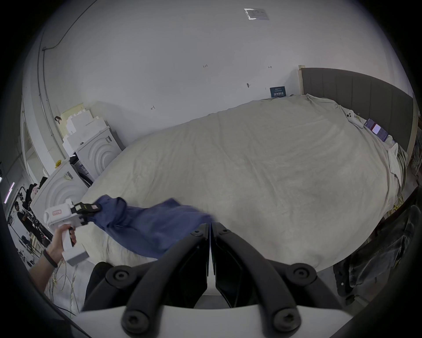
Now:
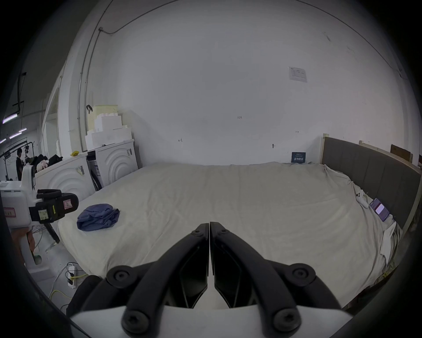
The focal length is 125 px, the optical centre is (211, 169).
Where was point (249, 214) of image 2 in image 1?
[234, 146]
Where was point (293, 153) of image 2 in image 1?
[271, 89]
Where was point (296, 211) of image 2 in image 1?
[285, 133]
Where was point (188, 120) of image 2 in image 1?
[154, 85]
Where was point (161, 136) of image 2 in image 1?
[134, 112]
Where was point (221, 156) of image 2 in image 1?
[197, 108]
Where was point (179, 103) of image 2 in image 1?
[140, 73]
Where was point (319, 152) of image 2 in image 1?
[298, 84]
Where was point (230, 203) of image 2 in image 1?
[212, 142]
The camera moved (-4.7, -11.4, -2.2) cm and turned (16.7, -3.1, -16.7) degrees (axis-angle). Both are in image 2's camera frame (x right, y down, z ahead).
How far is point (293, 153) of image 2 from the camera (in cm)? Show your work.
Match in image 1: (271, 89)
Lens distortion: too large to triangulate
Estimated depth ≈ 113.7 cm
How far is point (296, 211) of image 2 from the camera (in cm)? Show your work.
Match in image 1: (285, 133)
Lens distortion: too large to triangulate
Estimated depth ≈ 46.8 cm
